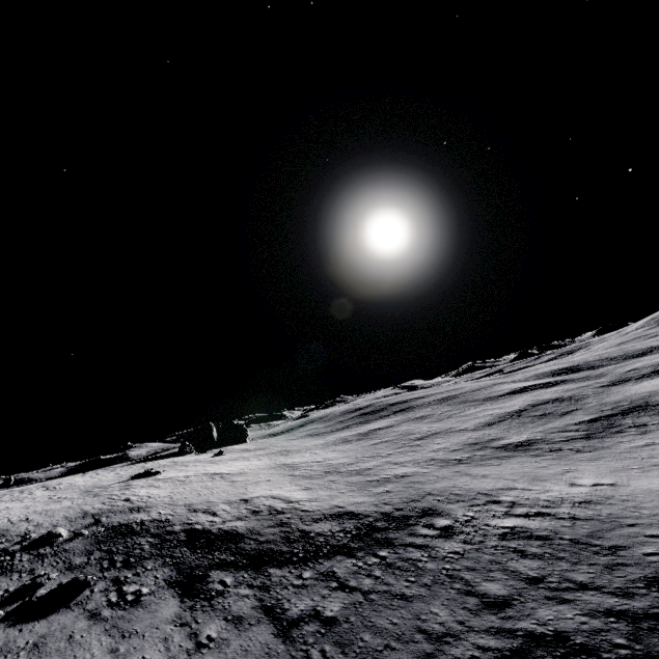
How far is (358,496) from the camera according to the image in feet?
87.8

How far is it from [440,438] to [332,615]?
31.6m

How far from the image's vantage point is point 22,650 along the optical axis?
573 inches

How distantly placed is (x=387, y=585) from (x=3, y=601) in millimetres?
20633

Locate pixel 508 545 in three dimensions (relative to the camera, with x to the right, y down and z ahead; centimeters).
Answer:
(840, 1026, 1560)

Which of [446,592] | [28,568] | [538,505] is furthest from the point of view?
[28,568]

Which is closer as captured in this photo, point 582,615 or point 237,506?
point 582,615

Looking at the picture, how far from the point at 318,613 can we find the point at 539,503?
13.4 meters

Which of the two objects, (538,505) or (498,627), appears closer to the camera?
(498,627)

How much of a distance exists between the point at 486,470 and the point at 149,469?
5199 centimetres

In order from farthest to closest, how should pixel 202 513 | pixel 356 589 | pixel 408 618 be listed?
1. pixel 202 513
2. pixel 356 589
3. pixel 408 618

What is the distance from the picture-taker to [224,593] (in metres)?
17.0

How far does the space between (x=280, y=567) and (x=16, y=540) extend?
21596 millimetres

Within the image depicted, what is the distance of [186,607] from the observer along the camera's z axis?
16.3m

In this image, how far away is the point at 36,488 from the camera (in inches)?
1723

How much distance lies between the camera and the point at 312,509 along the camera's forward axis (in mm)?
25898

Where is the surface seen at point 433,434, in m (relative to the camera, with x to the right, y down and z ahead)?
(14.43, 14.87, 46.14)

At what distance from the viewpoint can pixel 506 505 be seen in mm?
19483

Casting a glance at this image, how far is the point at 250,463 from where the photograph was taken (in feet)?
171

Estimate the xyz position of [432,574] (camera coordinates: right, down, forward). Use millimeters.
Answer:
(4633, 11147, 14938)

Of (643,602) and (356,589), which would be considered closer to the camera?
(643,602)

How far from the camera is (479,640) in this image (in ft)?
36.0

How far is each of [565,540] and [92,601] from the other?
2370 cm
